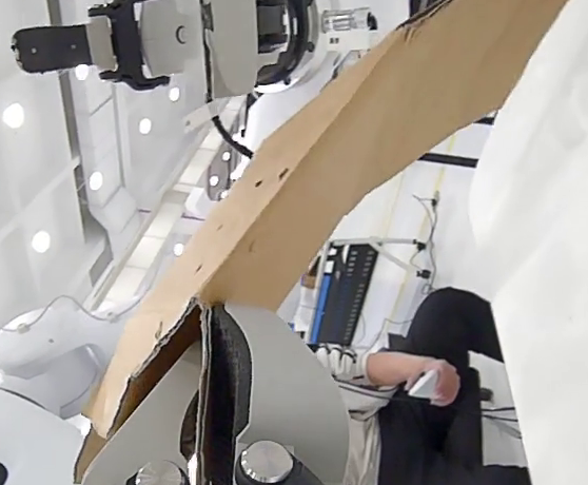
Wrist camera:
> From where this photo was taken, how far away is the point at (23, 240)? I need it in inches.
155.3 in
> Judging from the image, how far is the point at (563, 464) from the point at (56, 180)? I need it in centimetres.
457.7 cm
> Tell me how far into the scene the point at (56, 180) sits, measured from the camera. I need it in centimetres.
425.6 cm
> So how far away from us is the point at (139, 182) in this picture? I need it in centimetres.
531.5 cm
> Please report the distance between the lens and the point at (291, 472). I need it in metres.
0.078 m
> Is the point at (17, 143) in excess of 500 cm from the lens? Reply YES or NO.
NO
